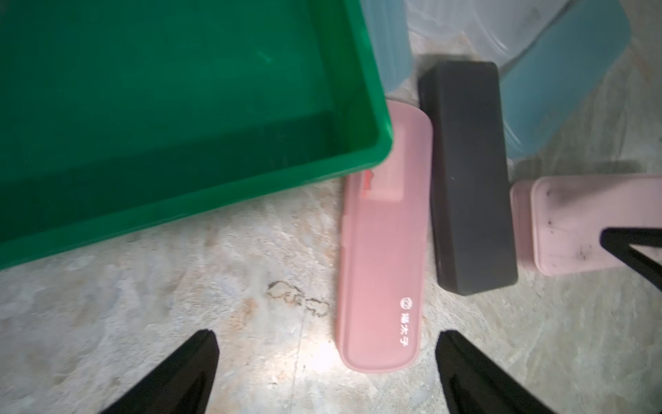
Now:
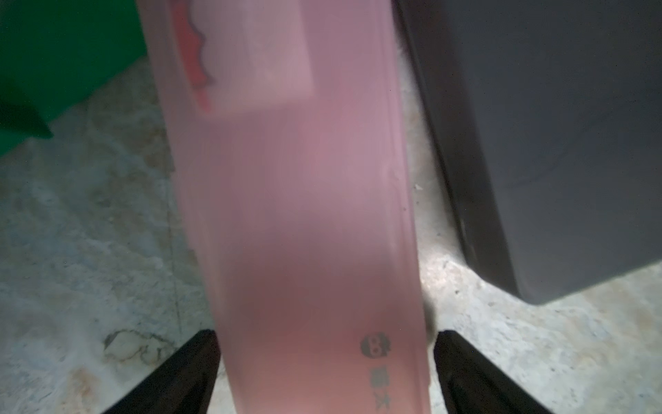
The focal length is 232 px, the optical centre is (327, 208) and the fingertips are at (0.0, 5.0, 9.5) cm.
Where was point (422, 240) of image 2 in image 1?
[423, 267]
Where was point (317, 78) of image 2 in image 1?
[402, 195]
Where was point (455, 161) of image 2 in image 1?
[440, 237]
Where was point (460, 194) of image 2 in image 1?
[440, 251]
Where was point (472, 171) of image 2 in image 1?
[448, 243]
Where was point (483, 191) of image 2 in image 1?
[451, 251]
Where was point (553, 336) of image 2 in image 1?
[466, 324]
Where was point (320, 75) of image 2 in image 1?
[403, 194]
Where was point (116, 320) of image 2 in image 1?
[279, 275]
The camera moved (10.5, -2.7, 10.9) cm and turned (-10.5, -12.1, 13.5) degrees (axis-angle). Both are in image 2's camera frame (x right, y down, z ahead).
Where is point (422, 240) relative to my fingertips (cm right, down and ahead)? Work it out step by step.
Match in image 1: (423, 267)
Lens distortion: small
With the camera's turn undone = (423, 267) rotated by (10.5, 12.1, -13.5) degrees = (491, 196)
Parallax in x = 491 - 422 = 69 px
Pixels from centre = 491 - 327 = 164 px
Depth = (focal length * move right - pixels from centre * move ahead) / parallax = (232 * 10.5 - 164 * 10.9) / 69 = (2436 - 1787.6) / 69 = 648.4 / 69 = 9.4 cm
Right of the camera = (x - centre x) * depth / focal length = (422 - 327) * 9.4 / 232 = 3.8 cm
Down from the camera = (y - centre y) * depth / focal length = (240 - 208) * 9.4 / 232 = 1.3 cm
From the fingertips = (right, down, depth) - fingertips = (3.8, 1.3, 9.4) - (0.0, 5.0, 9.5) = (3.8, -3.7, -0.1) cm
If I closed now, would that point be between the fingertips? no
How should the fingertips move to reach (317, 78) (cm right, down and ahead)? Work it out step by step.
Match in image 1: (402, 195)
Lens distortion: small
With the camera's turn undone = (402, 195) rotated by (10.5, 12.1, -13.5) degrees = (453, 122)
Parallax in x = 453 - 317 = 136 px
Pixels from centre = 453 - 327 = 126 px
Depth = (focal length * move right - pixels from centre * move ahead) / parallax = (232 * 10.5 - 126 * 10.9) / 136 = (2436 - 1373.4) / 136 = 1062.6 / 136 = 7.8 cm
Right of the camera ~ -0.3 cm
Down from the camera ~ -4.1 cm
From the fingertips = (right, down, depth) - fingertips = (-0.3, -4.1, 7.8) - (0.0, 5.0, 9.5) = (-0.3, -9.1, -1.7) cm
If I closed now, would that point be between the fingertips? no
